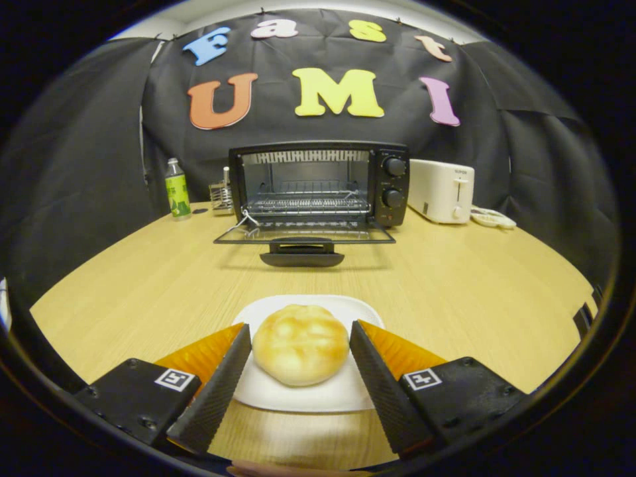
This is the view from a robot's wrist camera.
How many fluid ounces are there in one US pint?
16 fluid ounces
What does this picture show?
It shows a gripper reaching toward a bun on a white plate, with an open toaster oven behind it on a wooden table.
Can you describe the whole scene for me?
A light wooden table is set in front of a black cloth backdrop decorated with colorful cut-out letters. A black toaster oven with its door open stands toward the back, with a white toaster to its right and a green-labeled bottle to its left. In the foreground, a golden bun sits on a white plate between the two fingers of a gripper.
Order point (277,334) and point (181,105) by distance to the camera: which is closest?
Point (277,334)
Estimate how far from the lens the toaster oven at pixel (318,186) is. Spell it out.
Fifty-nine centimetres
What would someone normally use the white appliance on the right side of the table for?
It looks like a toaster, which is used for browning slices of bread.
